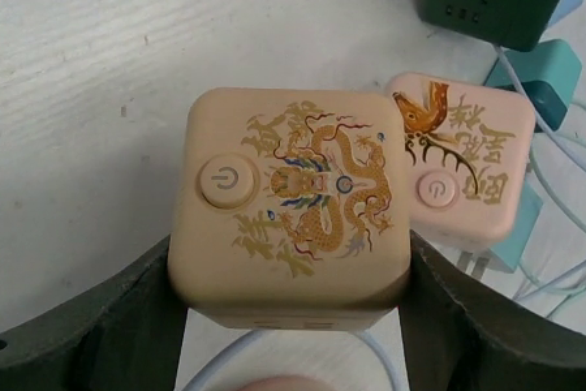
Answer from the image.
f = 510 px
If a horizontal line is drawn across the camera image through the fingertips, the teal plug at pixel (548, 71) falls above it.
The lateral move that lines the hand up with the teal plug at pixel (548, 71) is 12.1 cm to the right.
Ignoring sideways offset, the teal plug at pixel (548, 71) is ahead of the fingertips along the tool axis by 11.7 cm.
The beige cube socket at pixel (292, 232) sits 11.3 cm from the camera.
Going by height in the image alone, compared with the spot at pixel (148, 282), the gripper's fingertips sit higher.
